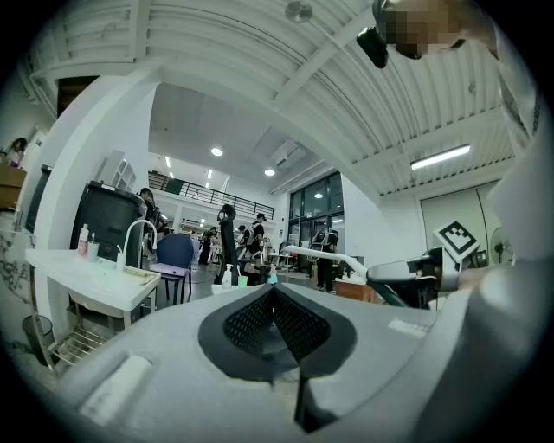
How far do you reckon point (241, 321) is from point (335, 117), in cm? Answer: ~210.1 centimeters.
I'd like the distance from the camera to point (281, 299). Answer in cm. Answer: ~9.1 centimeters.
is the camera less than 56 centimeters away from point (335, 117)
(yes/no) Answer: No.
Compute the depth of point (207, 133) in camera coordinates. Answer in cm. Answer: ~397.8 centimeters.
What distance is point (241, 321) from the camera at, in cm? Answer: ~6.5 centimeters.
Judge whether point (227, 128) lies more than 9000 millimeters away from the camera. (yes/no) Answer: No.
